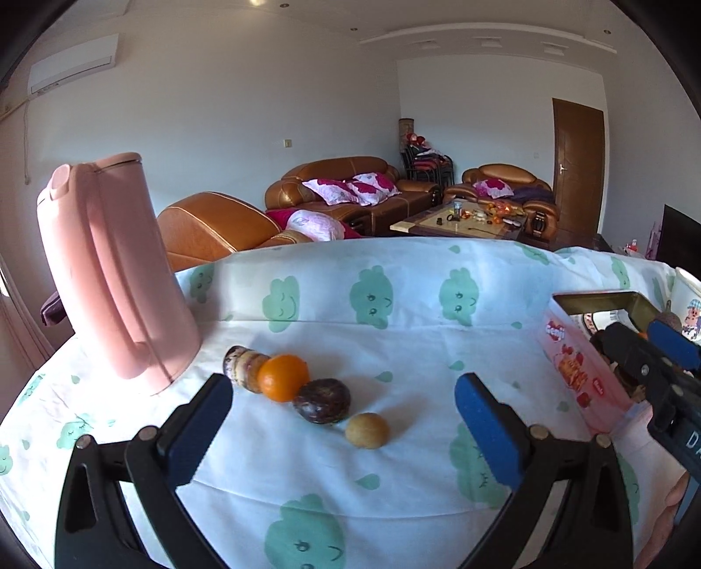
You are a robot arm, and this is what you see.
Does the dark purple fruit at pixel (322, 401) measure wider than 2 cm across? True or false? True.
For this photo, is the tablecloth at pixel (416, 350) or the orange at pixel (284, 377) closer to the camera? Pretty sure it's the orange.
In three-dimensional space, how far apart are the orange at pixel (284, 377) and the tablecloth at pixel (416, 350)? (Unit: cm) approx 11.7 cm
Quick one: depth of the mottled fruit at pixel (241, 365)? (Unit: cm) The camera is 18.9 cm from the mottled fruit at pixel (241, 365).
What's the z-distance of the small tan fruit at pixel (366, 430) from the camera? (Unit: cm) About 14.7 cm from the camera.
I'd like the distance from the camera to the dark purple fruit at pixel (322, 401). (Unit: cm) That's 16.5 cm.
